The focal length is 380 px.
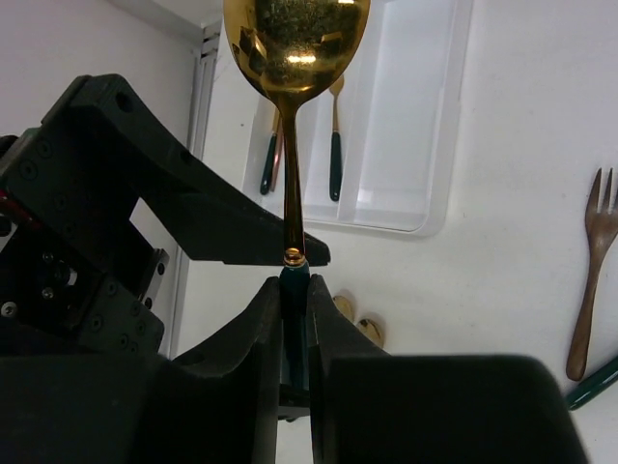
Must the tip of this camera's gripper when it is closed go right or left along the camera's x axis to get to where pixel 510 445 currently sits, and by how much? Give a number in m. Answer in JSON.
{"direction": "right", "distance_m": 0.021}

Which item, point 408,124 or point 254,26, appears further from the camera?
point 408,124

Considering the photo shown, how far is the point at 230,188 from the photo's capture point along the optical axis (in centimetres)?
16.9

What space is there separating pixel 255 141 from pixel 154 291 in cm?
37.0

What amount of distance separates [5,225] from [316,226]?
1.219 ft

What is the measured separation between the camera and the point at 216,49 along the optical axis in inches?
27.06

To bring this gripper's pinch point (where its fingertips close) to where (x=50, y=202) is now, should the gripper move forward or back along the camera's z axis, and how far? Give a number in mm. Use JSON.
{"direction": "back", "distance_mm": 23}

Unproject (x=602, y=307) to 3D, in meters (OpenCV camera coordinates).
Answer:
(0.222, 0.056, 0.287)

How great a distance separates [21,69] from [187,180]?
60.5cm

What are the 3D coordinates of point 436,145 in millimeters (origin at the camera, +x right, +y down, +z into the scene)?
(114, -80, 343)

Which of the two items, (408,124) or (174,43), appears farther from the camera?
(174,43)

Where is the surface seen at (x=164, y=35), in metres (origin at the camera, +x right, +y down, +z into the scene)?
(-0.289, -0.394, 0.747)

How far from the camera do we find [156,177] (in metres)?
0.154

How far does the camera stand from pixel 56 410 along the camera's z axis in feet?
0.102

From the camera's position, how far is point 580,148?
0.305 meters

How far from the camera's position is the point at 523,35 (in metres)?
0.340

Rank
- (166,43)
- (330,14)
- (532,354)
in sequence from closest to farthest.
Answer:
(330,14)
(532,354)
(166,43)

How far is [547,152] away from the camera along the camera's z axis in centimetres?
32.0

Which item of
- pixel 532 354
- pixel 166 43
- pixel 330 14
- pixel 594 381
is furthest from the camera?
pixel 166 43

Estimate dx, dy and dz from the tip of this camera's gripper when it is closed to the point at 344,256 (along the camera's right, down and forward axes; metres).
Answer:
(0.044, 0.006, 0.297)

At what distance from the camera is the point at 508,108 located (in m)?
0.344

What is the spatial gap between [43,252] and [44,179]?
0.028m

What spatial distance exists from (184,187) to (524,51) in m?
0.337

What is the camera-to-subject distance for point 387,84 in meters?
0.425

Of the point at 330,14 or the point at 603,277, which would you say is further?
the point at 603,277

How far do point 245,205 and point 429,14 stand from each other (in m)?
0.355

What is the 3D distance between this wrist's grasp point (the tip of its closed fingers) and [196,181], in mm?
60
